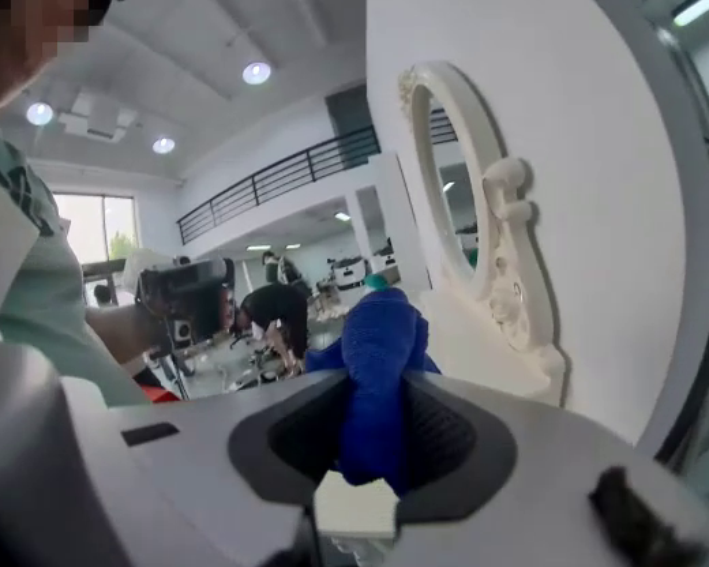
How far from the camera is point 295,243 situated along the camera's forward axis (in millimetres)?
6050

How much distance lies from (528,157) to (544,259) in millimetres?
147

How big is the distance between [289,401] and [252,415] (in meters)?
0.01

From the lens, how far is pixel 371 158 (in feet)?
5.37

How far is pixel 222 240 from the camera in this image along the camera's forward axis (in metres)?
4.82

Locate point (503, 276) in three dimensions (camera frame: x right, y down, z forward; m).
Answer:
(0.277, -0.011, 0.324)

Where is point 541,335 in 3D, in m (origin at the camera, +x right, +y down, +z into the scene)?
(0.285, 0.087, 0.239)

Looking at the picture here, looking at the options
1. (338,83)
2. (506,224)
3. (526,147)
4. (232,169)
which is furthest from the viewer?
(232,169)

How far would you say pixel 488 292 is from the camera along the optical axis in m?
0.42

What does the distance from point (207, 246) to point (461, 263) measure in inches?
245.15

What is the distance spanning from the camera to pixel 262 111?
378.9cm

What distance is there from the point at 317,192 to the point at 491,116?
4221 millimetres

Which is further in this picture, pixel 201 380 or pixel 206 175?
pixel 206 175

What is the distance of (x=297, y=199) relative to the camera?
4.13 m

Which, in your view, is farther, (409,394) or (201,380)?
(201,380)

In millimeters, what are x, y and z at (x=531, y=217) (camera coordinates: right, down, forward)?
(253, -93, 224)

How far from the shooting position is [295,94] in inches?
140.11

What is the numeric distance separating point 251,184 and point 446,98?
5298mm

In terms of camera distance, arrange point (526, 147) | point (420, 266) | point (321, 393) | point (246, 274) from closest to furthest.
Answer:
point (321, 393), point (526, 147), point (420, 266), point (246, 274)

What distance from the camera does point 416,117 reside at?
1.839ft

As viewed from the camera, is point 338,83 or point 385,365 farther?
point 338,83

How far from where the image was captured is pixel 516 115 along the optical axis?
0.17m

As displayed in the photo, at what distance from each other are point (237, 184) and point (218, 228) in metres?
1.24
